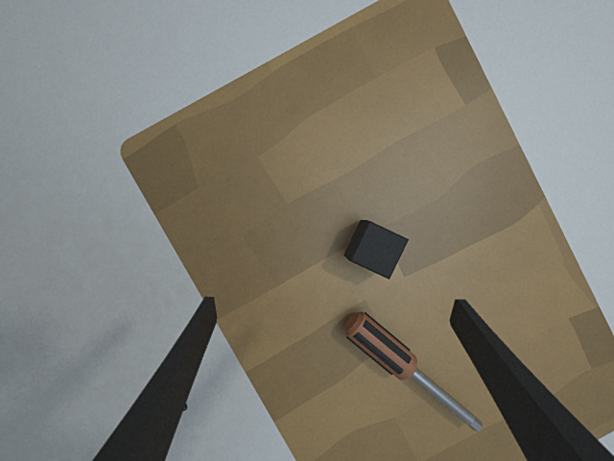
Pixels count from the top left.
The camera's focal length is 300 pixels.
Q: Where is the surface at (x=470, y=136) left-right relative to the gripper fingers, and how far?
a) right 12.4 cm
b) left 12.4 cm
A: a) right 12.4 cm
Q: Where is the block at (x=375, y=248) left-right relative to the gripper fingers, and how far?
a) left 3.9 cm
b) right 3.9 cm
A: b) right 3.9 cm
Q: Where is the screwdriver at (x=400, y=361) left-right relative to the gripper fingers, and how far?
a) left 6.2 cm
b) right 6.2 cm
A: b) right 6.2 cm
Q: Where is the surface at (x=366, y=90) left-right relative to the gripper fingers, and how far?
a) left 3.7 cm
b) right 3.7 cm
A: b) right 3.7 cm
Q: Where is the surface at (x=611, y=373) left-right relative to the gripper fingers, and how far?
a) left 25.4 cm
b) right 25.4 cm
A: b) right 25.4 cm
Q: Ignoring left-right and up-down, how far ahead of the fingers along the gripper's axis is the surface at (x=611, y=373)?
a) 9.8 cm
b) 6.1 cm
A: a) 9.8 cm
